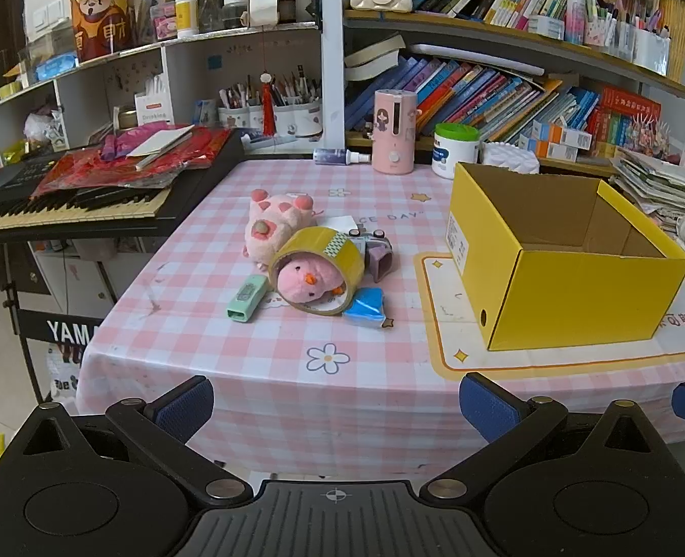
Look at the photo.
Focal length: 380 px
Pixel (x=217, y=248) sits 51 centimetres from the camera.
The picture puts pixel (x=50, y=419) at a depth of 7 centimetres.
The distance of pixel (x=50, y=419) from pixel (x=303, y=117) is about 97 centimetres.
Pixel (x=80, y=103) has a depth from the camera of 88 centimetres.
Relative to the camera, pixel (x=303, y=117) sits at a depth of 93 centimetres.
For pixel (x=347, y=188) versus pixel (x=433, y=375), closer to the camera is pixel (x=433, y=375).
